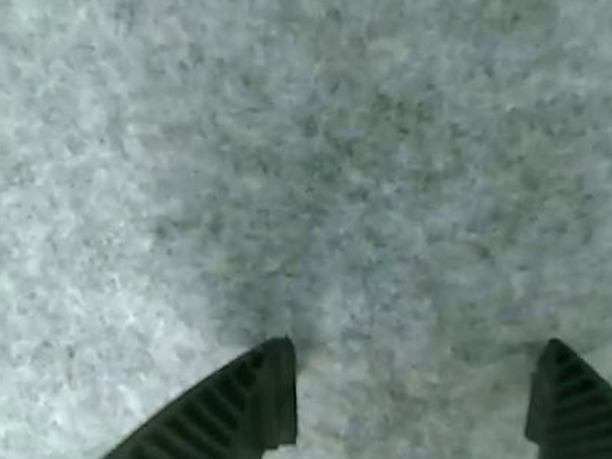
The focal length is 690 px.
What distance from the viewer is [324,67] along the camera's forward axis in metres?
0.107

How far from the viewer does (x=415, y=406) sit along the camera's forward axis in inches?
4.95

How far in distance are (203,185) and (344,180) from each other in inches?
0.90

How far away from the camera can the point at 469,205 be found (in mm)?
113

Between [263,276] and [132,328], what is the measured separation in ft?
0.083

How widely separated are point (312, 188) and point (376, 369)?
0.117 ft

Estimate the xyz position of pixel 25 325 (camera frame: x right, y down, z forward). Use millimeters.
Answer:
(-49, 17, 122)

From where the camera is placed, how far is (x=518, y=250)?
115 millimetres

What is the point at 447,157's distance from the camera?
111 mm

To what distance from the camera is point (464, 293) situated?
118 millimetres

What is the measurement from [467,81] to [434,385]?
0.178ft

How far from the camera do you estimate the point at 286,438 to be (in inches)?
4.53

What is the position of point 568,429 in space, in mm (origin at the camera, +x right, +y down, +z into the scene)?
(38, 29, 98)

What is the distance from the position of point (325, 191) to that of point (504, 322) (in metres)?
0.039

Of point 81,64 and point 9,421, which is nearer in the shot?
point 81,64

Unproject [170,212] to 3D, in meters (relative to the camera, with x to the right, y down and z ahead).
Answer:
(-0.022, -0.003, 0.115)

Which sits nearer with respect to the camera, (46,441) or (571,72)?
(571,72)

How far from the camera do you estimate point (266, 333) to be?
0.122m

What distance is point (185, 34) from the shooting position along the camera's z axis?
106mm
